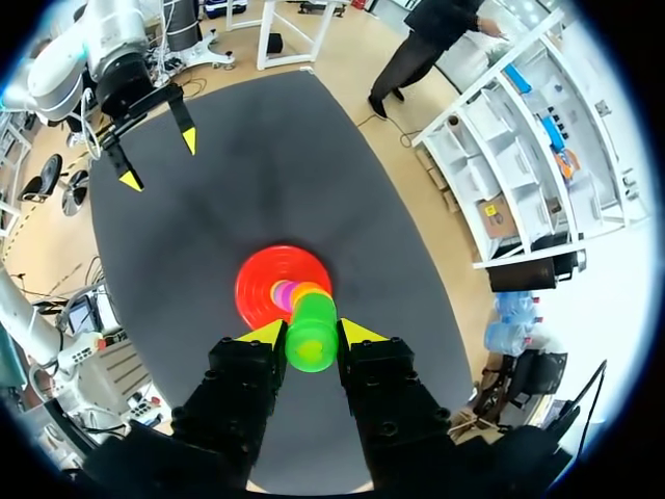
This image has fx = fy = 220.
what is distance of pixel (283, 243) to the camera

Close to 40.2 cm.

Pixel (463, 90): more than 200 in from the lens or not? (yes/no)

No.

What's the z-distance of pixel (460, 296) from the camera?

About 139.2 cm from the camera.

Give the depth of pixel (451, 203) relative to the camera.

Somewhere near 144.6 cm.

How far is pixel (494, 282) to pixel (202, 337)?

They're about 203.2 cm apart.

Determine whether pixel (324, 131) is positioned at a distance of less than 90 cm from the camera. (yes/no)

Yes.

